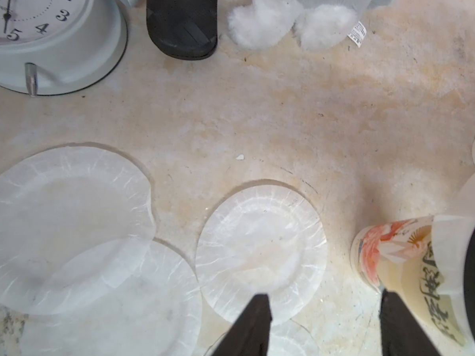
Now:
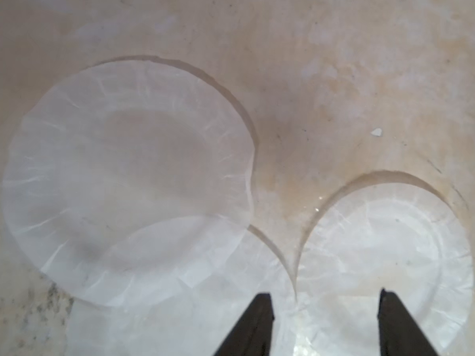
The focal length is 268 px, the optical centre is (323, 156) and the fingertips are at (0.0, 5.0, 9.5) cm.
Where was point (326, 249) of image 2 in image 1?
[216, 242]
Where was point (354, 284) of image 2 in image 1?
[242, 262]
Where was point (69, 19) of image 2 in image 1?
[7, 132]
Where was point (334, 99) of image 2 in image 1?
[205, 143]
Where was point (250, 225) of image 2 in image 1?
[156, 237]
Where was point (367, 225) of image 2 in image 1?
[243, 219]
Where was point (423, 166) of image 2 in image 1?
[278, 172]
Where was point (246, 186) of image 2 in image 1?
[148, 211]
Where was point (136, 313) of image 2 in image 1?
[75, 318]
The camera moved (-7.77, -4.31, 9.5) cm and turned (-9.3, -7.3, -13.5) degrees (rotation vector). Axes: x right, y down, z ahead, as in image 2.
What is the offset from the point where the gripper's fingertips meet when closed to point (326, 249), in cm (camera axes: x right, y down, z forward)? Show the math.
In image 1: (216, 242)
Lens distortion: small
Without the rotation = (216, 242) rotated by (9.3, 7.3, 13.5) degrees = (245, 173)
Parallax in x = 245 − 326 = -81 px
Pixels from centre = 245 − 323 = -78 px
Depth = (focal length × move right − pixels from centre × move ahead) / parallax = (268 × (-7.77) − (-78) × 9.5) / (-81) = (-2082.36 − (-741)) / (-81) = -1341.36 / (-81) = 16.6 cm
Right of the camera ≈ 0.2 cm
Down from the camera ≈ 5.4 cm
From the fingertips = (right, down, depth) − fingertips = (0.2, 5.4, 16.6) − (0.0, 5.0, 9.5) = (0.2, 0.4, 7.1) cm
Between the fingers? no
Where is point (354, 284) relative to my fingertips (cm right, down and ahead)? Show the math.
In image 1: (242, 262)
Lens distortion: small
Without the rotation = (242, 262) rotated by (9.3, 7.3, 13.5) degrees = (265, 196)
Parallax in x = 265 − 354 = -89 px
Pixels from centre = 265 − 323 = -58 px
Depth = (focal length × move right − pixels from centre × move ahead) / parallax = (268 × (-7.77) − (-58) × 9.5) / (-89) = (-2082.36 − (-551)) / (-89) = -1531.36 / (-89) = 17.2 cm
Right of the camera ≈ 2.0 cm
Down from the camera ≈ 7.7 cm
From the fingertips = (right, down, depth) − fingertips = (2.0, 7.7, 17.2) − (0.0, 5.0, 9.5) = (2.0, 2.7, 7.7) cm
Between the fingers? no
